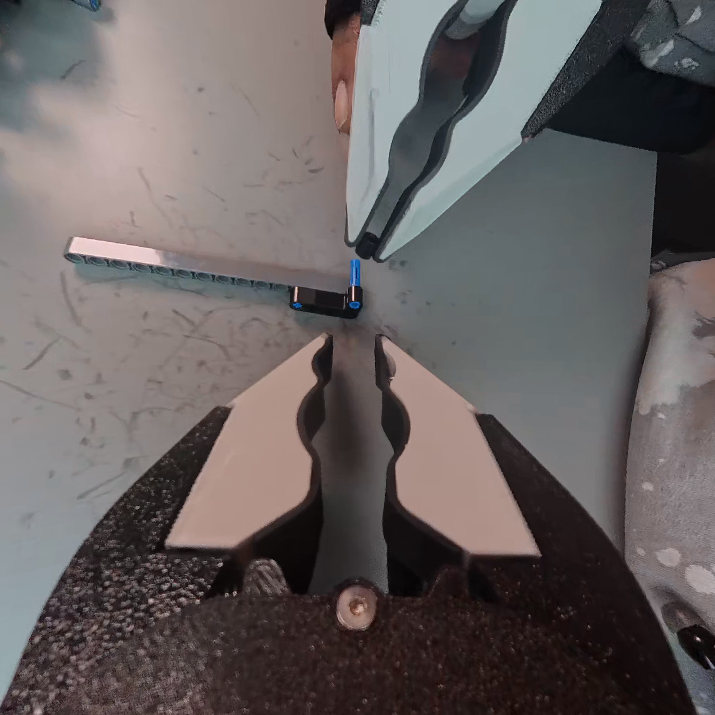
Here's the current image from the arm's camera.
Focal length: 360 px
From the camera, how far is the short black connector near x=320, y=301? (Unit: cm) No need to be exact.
Approx. 16 cm.
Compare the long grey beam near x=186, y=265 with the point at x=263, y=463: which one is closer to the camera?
The point at x=263, y=463.
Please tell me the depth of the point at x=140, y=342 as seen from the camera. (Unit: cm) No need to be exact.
Approx. 15 cm.
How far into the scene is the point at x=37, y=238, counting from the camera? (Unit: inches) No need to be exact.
Approx. 6 in.
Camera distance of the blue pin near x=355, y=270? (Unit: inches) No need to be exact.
Approx. 6 in.
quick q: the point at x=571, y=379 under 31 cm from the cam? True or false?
True.
